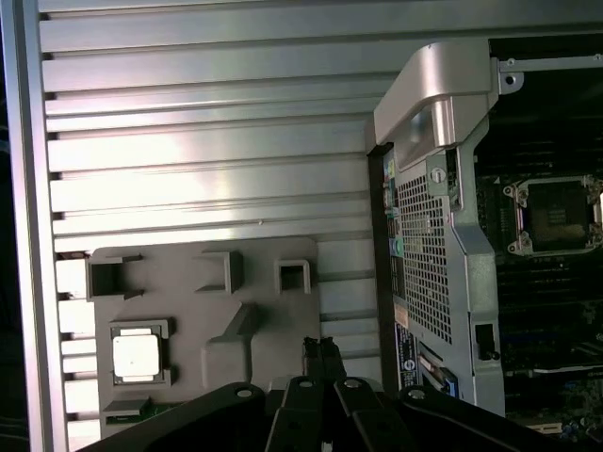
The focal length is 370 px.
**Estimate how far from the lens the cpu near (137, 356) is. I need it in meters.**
0.346 m

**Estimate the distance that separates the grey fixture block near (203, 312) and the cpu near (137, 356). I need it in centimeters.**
7.1 cm

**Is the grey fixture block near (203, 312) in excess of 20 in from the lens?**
no

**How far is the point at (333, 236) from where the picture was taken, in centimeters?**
37.2 cm

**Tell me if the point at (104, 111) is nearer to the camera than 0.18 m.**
no

